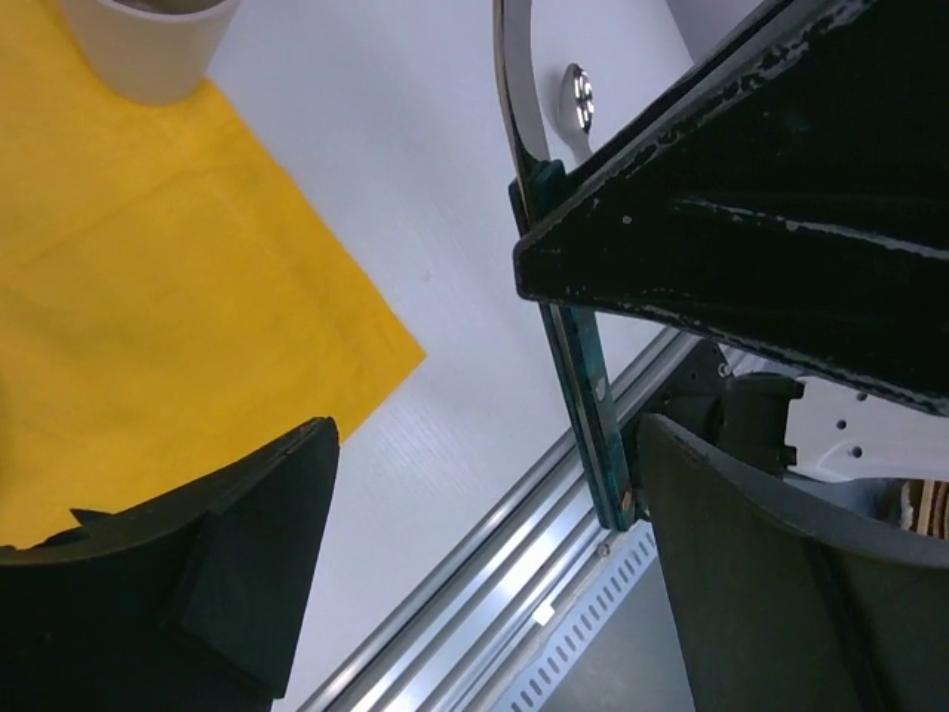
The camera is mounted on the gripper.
Question: How far is the fingertip position from the paper cup at <149, 42>? (in cm)
Answer: 23.7

